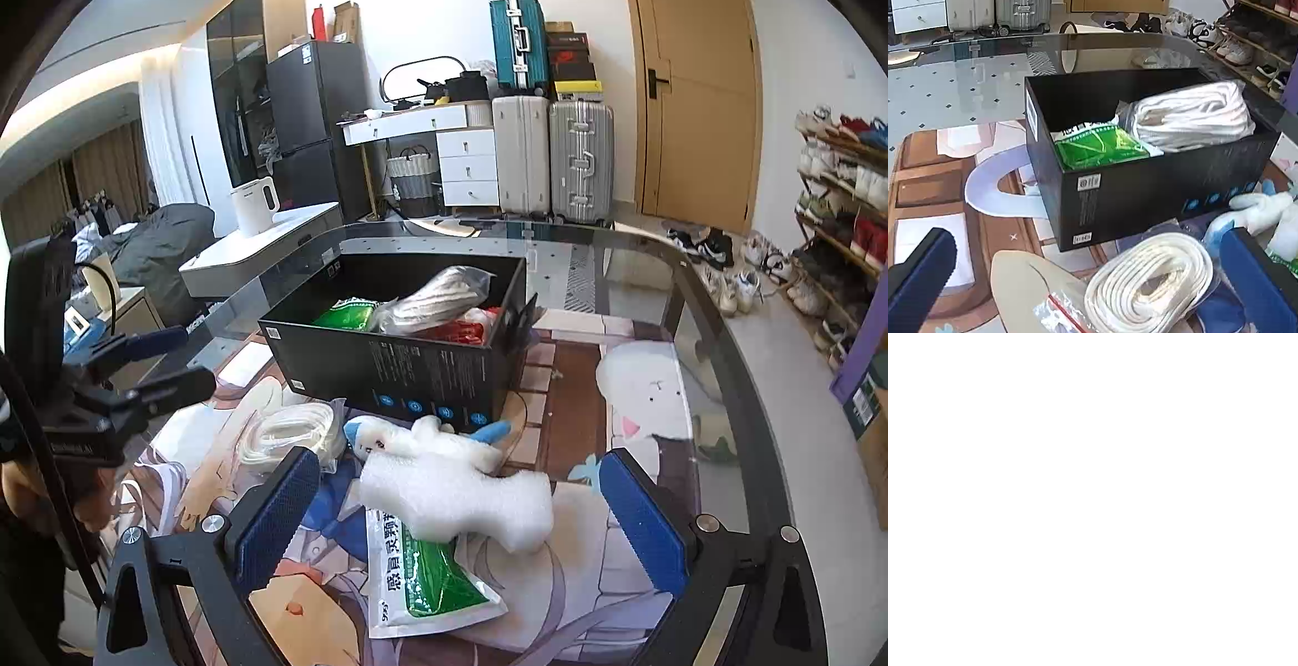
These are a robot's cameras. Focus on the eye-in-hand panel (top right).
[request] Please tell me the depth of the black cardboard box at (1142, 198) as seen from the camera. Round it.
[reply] 19 cm
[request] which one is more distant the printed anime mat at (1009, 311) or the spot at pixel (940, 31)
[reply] the spot at pixel (940, 31)
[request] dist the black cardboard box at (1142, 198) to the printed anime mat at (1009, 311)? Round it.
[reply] 11 cm
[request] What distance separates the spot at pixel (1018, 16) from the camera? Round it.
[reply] 167 cm
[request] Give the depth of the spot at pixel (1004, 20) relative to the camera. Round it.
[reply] 167 cm
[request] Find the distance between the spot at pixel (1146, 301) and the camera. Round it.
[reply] 16 cm
